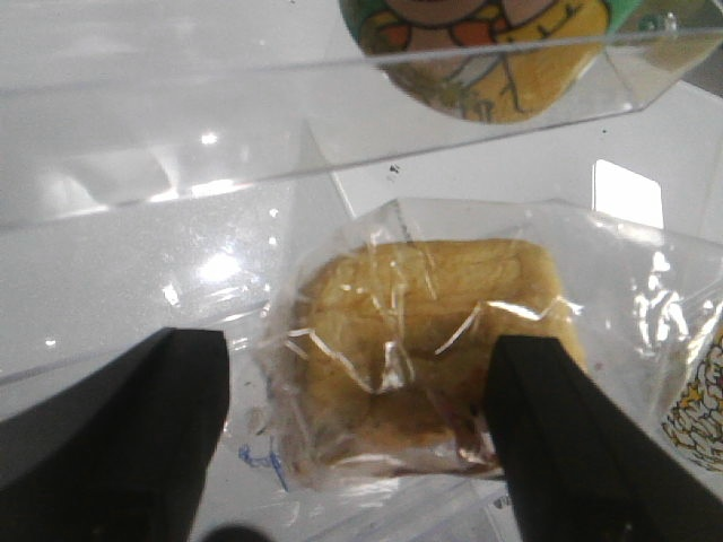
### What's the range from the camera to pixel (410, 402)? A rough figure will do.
I'd say 12 centimetres.

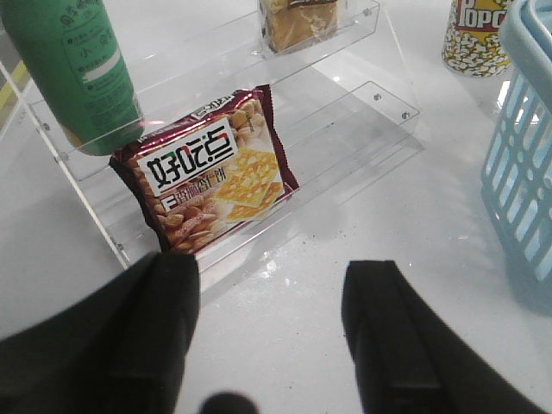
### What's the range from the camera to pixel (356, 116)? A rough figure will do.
I'd say 52 centimetres.

